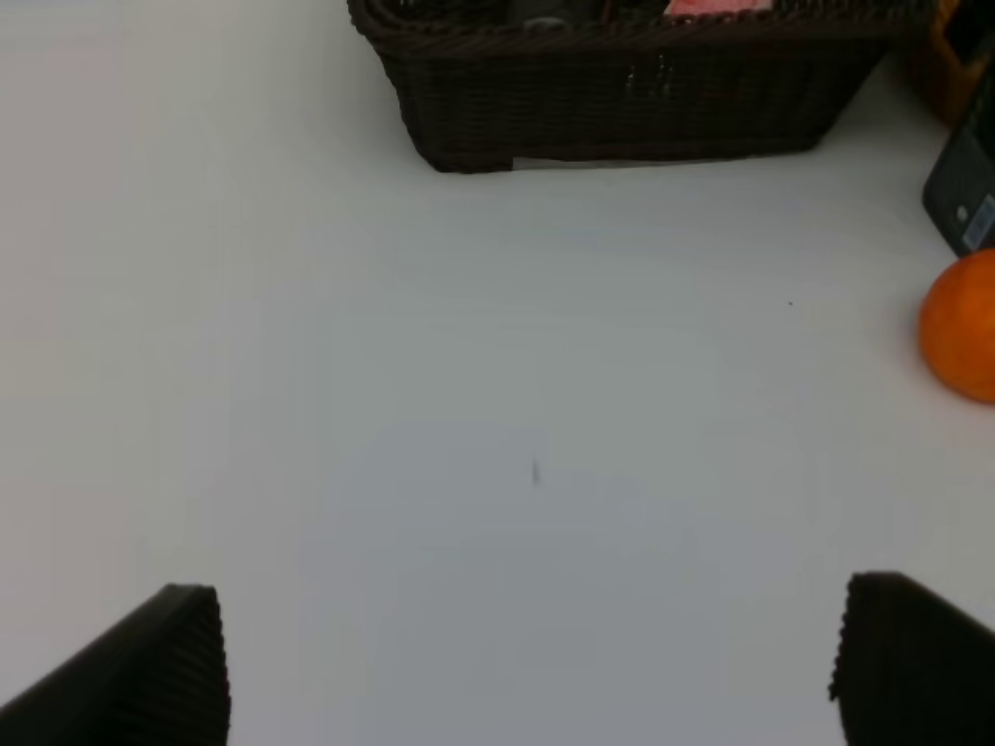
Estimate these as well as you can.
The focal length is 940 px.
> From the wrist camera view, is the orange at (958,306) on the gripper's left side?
no
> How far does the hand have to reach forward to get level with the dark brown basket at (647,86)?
41.2 centimetres
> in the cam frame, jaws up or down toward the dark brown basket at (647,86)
up
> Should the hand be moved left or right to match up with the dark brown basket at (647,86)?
right
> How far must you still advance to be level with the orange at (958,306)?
32.1 centimetres
